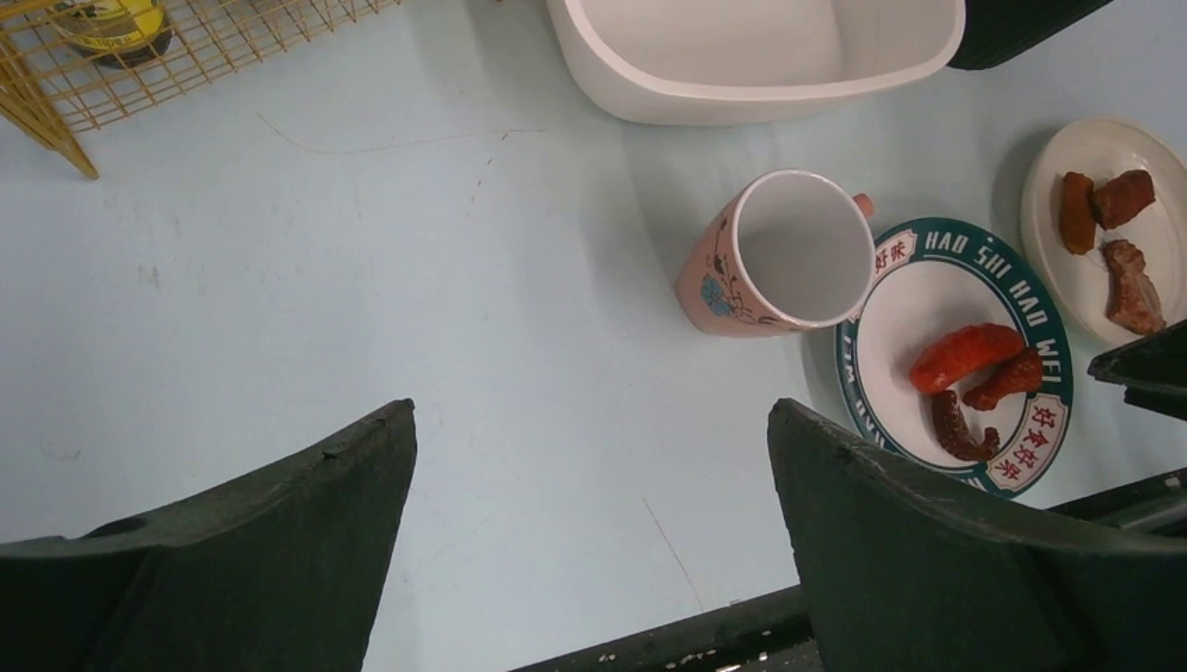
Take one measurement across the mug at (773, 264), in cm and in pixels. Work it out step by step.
True span ~ 7.8 cm
Edges: (761, 177), (783, 332)
Span in the image = sqrt((783 - 761)**2 + (332 - 177)**2) = 157 px
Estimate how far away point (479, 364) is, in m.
0.347
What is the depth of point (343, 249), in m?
0.338
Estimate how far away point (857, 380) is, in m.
0.399
